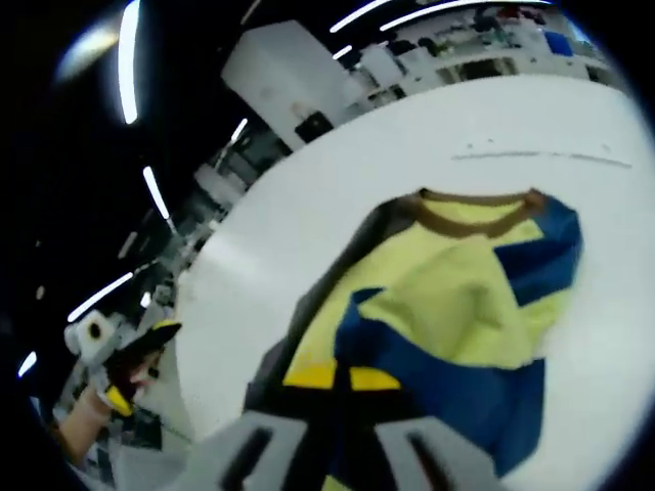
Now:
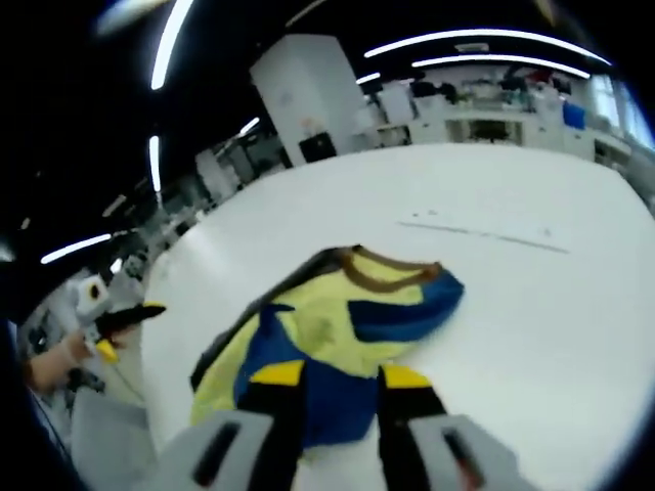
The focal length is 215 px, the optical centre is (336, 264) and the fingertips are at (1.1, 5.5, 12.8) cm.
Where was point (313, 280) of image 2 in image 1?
[381, 247]
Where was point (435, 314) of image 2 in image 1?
[567, 250]
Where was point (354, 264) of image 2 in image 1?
[432, 211]
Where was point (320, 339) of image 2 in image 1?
[471, 323]
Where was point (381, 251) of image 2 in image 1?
[453, 191]
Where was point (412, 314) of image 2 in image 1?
[551, 252]
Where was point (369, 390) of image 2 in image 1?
[535, 380]
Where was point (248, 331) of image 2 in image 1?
[322, 341]
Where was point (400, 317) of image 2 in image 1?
[542, 258]
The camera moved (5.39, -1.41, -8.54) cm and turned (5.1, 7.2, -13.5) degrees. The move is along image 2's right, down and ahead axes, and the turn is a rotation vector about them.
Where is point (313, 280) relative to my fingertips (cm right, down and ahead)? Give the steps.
Match in image 1: (381, 247)
Lens distortion: small
Corrected for the turn = (381, 247) rotated by (-5.1, -7.2, 13.5) degrees = (354, 274)
Parallax in x = 354 − 313 = 41 px
Pixels from centre = 354 − 336 = 18 px
Depth = (focal length × move right − pixels from centre × move ahead) / parallax = (215 × 5.39 − 18 × (-8.54)) / 41 = (1158.85 − (-153.72)) / 41 = 1312.57 / 41 = 32.0 cm
Right of the camera = (x − centre x) × depth / focal length = (313 − 336) × 32.0 / 215 = -3.4 cm
Down from the camera = (y − centre y) × depth / focal length = (280 − 264) × 32.0 / 215 = 2.4 cm
From the fingertips = (right, down, depth) − fingertips = (-3.4, 2.4, 32.0) − (1.1, 5.5, 12.8) = (-4.5, -3.1, 19.2) cm
Would closing now pinch that exact spot? no
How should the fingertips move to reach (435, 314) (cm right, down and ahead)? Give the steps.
Match in image 1: (567, 250)
Lens distortion: too large to triangulate
Depth by eye ≈ 18.2 cm
Right of the camera ≈ 9.2 cm
Down from the camera ≈ 4.7 cm
From the fingertips = (right, down, depth) − fingertips = (9.2, 4.7, 18.2) − (1.1, 5.5, 12.8) = (8.1, -0.8, 5.4) cm
Would closing now pinch that exact spot? no
